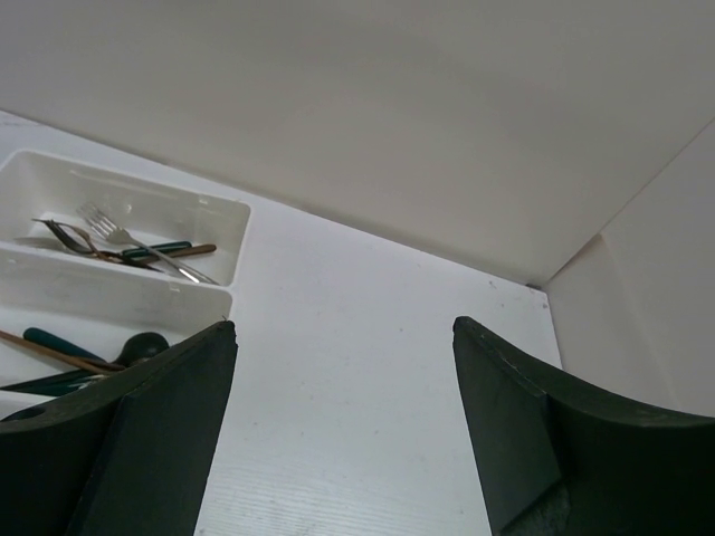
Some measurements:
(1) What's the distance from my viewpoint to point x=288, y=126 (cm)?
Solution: 60.5 cm.
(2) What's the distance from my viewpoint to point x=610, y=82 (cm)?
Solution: 51.2 cm.
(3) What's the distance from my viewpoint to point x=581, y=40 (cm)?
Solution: 48.4 cm.
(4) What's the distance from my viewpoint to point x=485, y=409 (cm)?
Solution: 11.1 cm.
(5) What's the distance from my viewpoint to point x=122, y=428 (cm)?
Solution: 7.8 cm.
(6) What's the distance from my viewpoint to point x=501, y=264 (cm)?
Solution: 75.3 cm.
